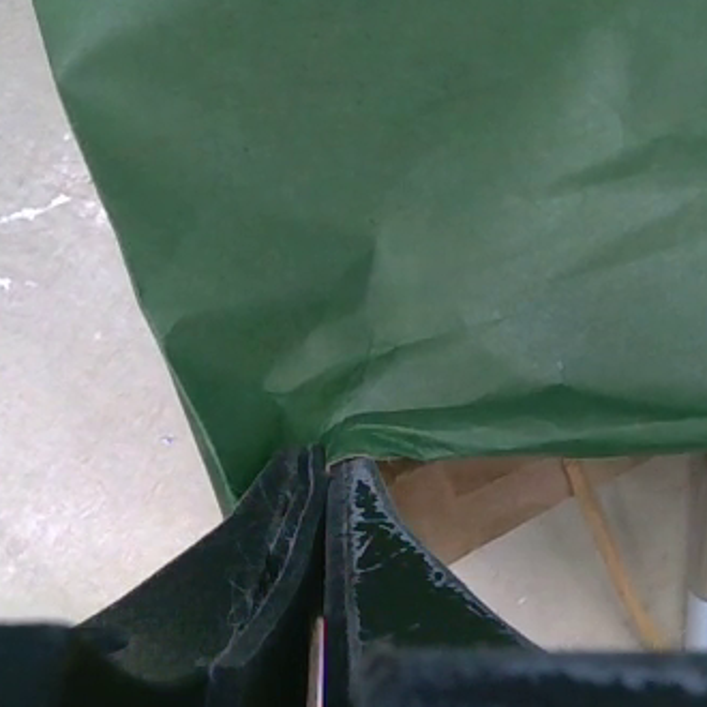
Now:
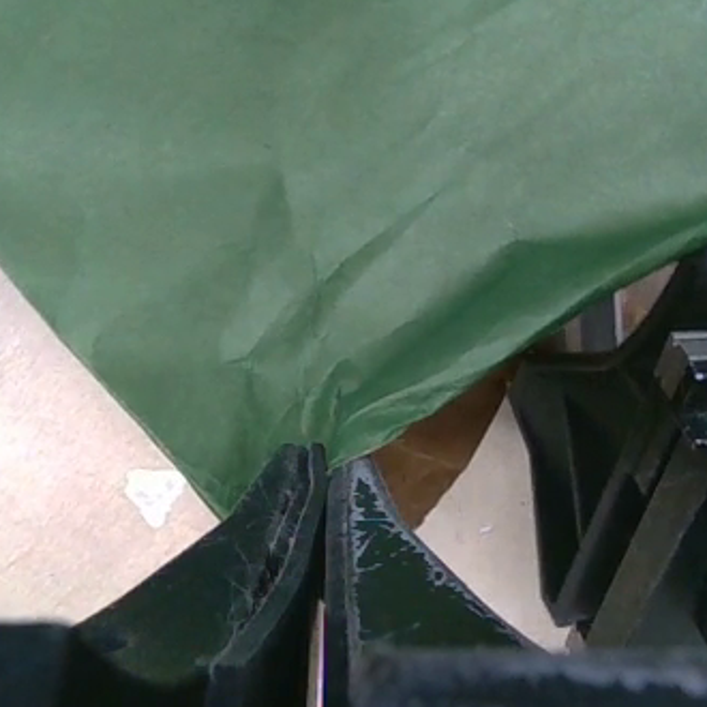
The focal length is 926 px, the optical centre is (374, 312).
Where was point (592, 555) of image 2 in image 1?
moved
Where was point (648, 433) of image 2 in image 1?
moved
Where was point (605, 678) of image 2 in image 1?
on the gripper
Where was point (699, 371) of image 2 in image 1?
out of view
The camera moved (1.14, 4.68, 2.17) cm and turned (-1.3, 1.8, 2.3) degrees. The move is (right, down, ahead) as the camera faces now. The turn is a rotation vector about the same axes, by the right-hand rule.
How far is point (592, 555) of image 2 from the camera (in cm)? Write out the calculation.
In image 1: it moved, so can't triangulate
Depth ≈ 19.5 cm
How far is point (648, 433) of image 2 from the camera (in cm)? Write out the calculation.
In image 1: it moved, so can't triangulate
Depth ≈ 17.6 cm
